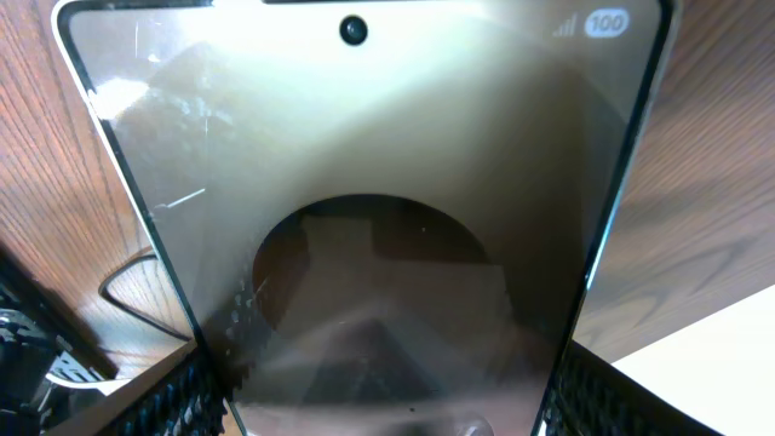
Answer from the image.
**Gripper needs to face the phone at column 369, row 149. What's the shift across and up/down? Use cm.**
0.3 centimeters to the left; 5.3 centimeters up

